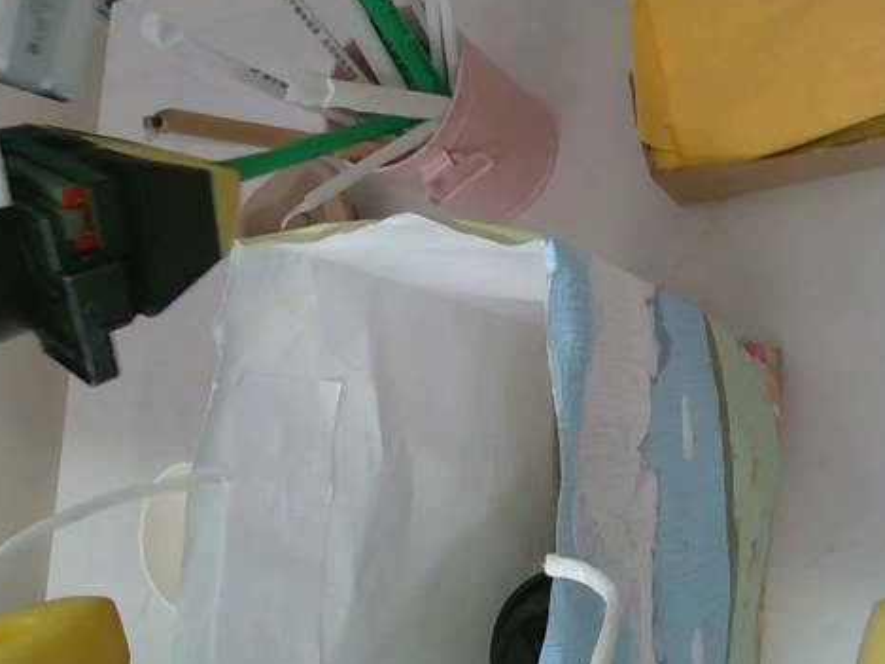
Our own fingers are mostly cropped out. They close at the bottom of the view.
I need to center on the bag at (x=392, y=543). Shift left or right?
left
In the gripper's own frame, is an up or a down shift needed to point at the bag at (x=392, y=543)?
down
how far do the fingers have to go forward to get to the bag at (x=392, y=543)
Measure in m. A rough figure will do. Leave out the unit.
0.17
